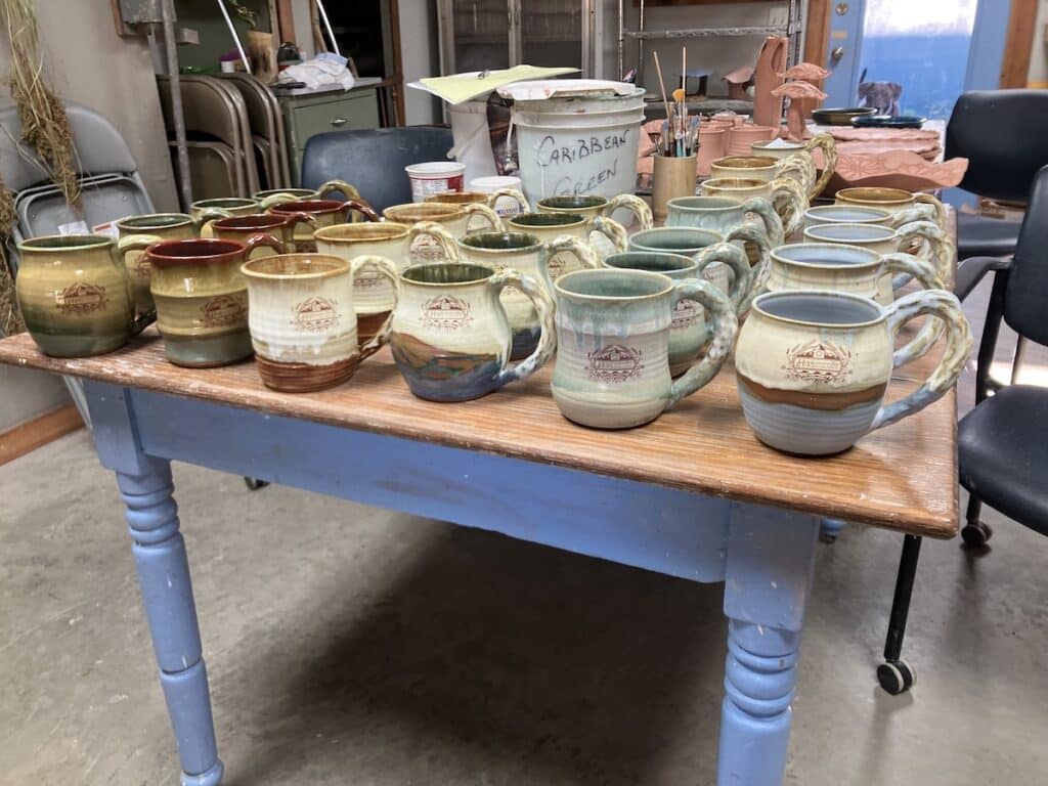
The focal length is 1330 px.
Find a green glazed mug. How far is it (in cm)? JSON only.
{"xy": [78, 295], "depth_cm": 98.4}
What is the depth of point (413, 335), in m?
0.90
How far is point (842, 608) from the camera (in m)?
1.43
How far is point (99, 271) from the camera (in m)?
0.99
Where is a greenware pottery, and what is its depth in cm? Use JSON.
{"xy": [627, 345], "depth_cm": 85.8}
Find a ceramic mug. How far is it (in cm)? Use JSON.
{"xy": [835, 364], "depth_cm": 81.6}
